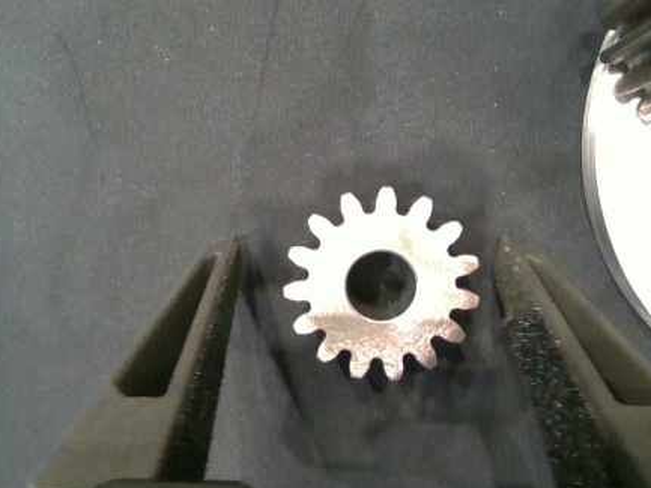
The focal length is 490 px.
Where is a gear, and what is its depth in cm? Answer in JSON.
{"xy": [388, 335], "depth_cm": 10.7}
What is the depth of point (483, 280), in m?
0.129
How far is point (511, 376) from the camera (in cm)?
13.2
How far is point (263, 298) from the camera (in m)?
0.133
